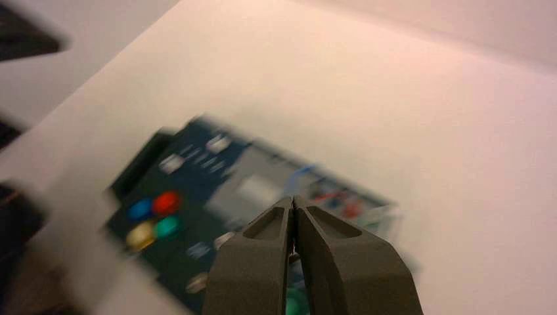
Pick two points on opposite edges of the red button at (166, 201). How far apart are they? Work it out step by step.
Actual size: about 2.9 cm
Opposite edges: (166, 192), (166, 215)
Apparent size = 215 - 192 = 23 px
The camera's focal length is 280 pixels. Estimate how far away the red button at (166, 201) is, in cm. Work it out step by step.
Distance = focal length * actual size / apparent size = 280 * 2.9 / 23 = 35.3 cm
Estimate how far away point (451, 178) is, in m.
0.393
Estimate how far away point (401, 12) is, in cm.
52.2
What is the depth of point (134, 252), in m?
0.337
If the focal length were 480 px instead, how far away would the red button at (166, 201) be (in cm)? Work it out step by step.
Distance = focal length * actual size / apparent size = 480 * 2.9 / 23 = 60.5 cm
